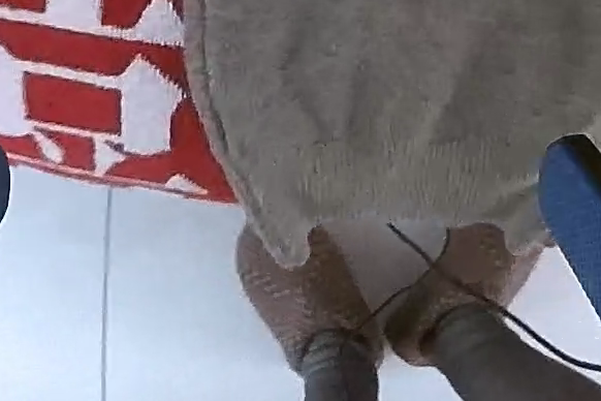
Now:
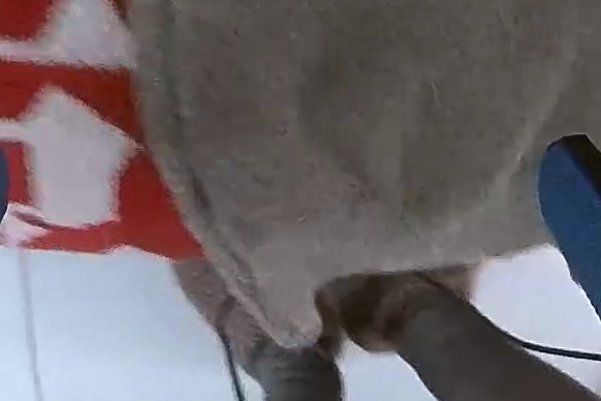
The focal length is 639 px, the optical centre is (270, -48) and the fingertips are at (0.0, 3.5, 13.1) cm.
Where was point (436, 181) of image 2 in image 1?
[380, 123]
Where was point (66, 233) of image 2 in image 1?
[139, 159]
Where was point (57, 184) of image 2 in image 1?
[136, 121]
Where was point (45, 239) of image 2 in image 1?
[125, 165]
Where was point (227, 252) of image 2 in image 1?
[238, 174]
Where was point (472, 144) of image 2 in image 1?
[398, 101]
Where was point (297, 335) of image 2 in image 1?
[289, 255]
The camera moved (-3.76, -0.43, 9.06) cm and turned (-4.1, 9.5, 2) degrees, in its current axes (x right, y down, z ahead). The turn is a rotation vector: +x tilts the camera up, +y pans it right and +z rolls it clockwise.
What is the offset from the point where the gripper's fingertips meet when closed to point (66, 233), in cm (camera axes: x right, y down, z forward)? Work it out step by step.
Same point in image 1: (139, 159)
Lens distortion: too large to triangulate
Estimated depth ≈ 15.5 cm
Right of the camera ≈ -5.5 cm
Down from the camera ≈ 7.6 cm
Offset = (right, down, depth) − fingertips = (-5.5, 7.6, 15.5) − (0.0, 3.5, 13.1) = (-5.5, 4.1, 2.4) cm
Would the fingertips close on that exact spot? no
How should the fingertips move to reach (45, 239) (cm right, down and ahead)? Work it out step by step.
Same point in image 1: (125, 165)
Lens distortion: too large to triangulate
Estimated depth ≈ 15.7 cm
Right of the camera ≈ -6.2 cm
Down from the camera ≈ 8.0 cm
Offset = (right, down, depth) − fingertips = (-6.2, 8.0, 15.7) − (0.0, 3.5, 13.1) = (-6.2, 4.5, 2.6) cm
Would the fingertips close on that exact spot? no
